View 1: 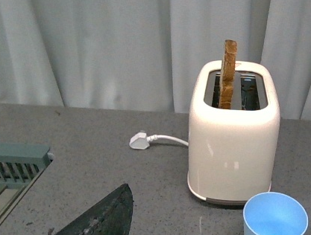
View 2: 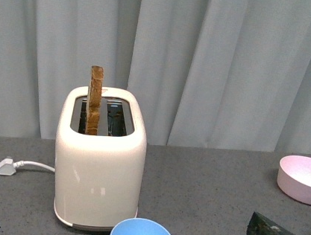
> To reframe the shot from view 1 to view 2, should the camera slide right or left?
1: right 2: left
1
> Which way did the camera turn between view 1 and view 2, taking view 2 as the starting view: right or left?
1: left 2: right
1
